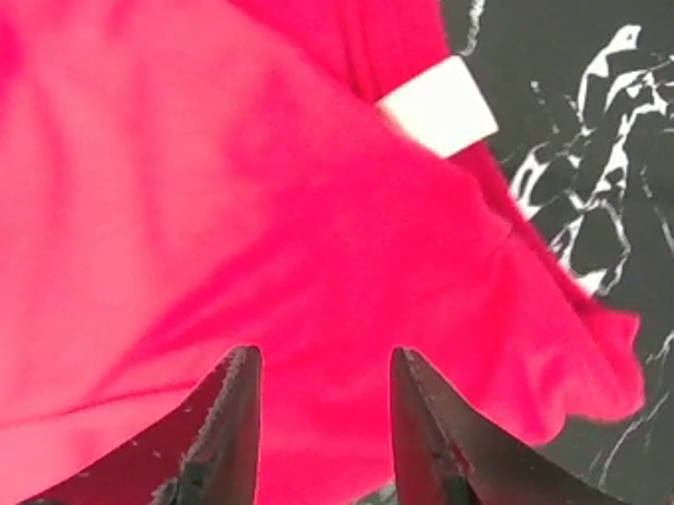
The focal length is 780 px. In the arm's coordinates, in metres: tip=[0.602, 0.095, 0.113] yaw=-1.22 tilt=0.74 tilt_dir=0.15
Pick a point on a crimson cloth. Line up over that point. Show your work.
Crimson cloth: pixel (38, 144)
Where the gripper would land: (271, 284)
Gap right in the image ≈ -0.066 m
Gap up in the image ≈ 0.042 m
Image right, in the arm's axes = (cos(yaw), sin(yaw)) = (cos(-1.22), sin(-1.22)) = (0.344, -0.939)
Image up, in the arm's axes = (-sin(yaw), cos(yaw)) = (0.939, 0.344)
Move = gap right * image right + gap up * image up = -0.066 * (0.344, -0.939) + 0.042 * (0.939, 0.344) = (0.017, 0.076) m
Goal = tip + move = (0.602, 0.095) + (0.017, 0.076) = (0.619, 0.171) m
Distance to move = sqrt(0.017^2 + 0.076^2) = 0.078 m
Lined up already (within 0.02 m)? 0.078 >= 0.02, so no
